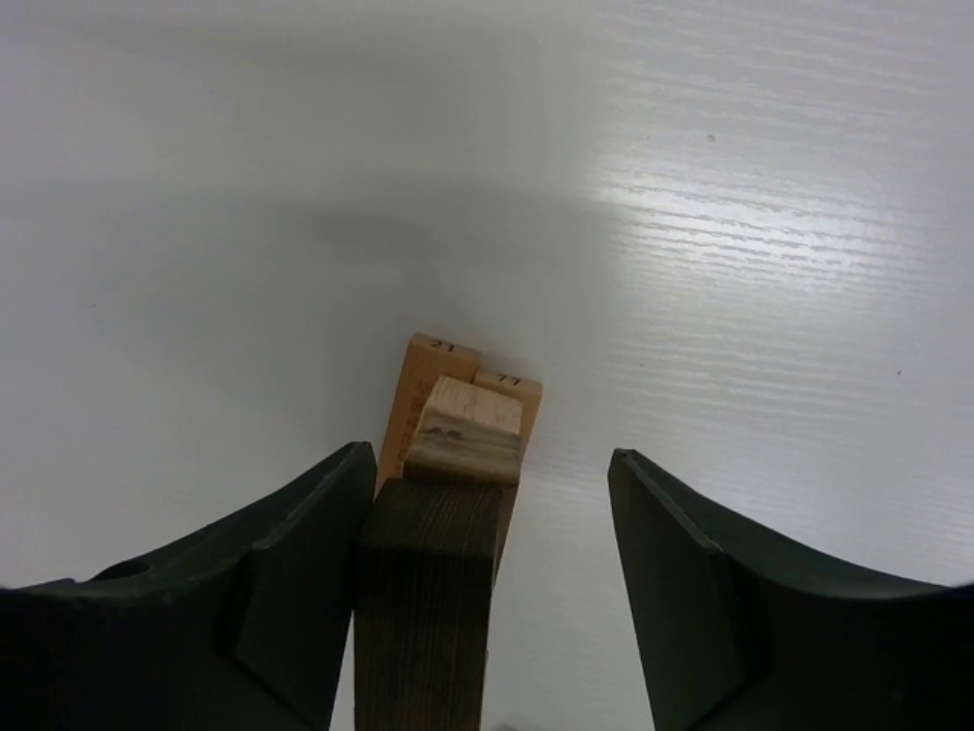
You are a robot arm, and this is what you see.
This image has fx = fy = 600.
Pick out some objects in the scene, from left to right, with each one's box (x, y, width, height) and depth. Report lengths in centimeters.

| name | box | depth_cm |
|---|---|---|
| wooden block | [355, 480, 144, 251] | 12.4 |
| wooden block | [377, 334, 104, 155] | 21.0 |
| wooden block | [473, 369, 69, 89] | 21.0 |

